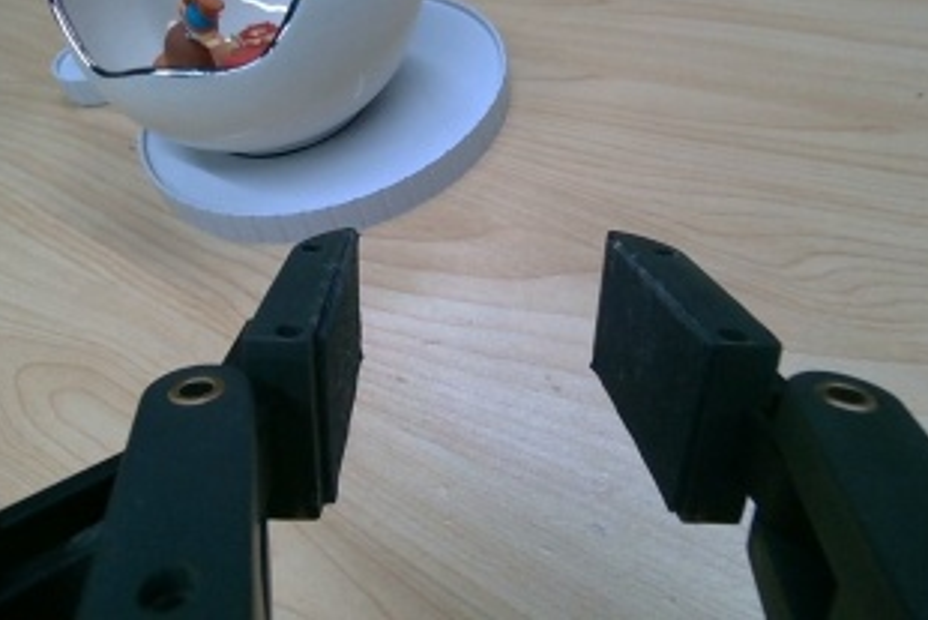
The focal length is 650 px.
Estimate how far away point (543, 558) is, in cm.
16.2
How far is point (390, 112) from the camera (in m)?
0.271
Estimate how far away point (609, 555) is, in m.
0.160
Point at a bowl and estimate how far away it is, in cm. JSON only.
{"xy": [318, 4], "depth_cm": 20.3}
